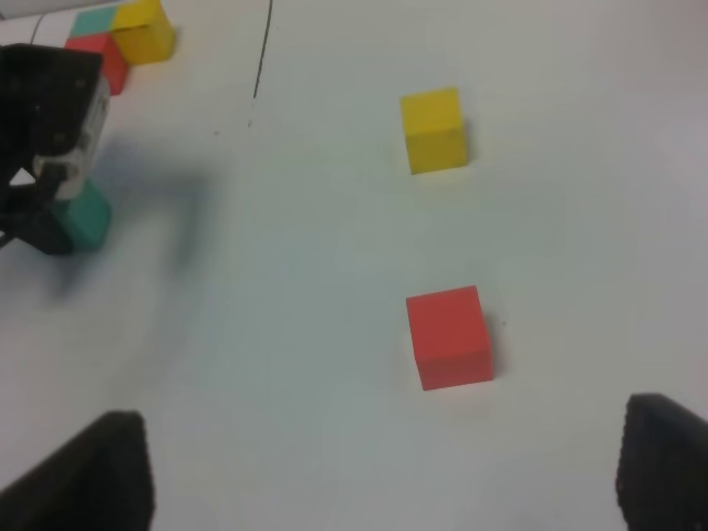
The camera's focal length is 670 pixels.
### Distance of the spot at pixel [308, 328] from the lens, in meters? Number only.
0.423

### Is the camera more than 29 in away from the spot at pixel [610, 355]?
No

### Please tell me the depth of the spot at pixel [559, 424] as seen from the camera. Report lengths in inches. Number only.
14.3

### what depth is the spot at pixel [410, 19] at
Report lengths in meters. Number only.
0.608

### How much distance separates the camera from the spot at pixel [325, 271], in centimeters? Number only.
44.8

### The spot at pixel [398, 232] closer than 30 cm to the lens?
No

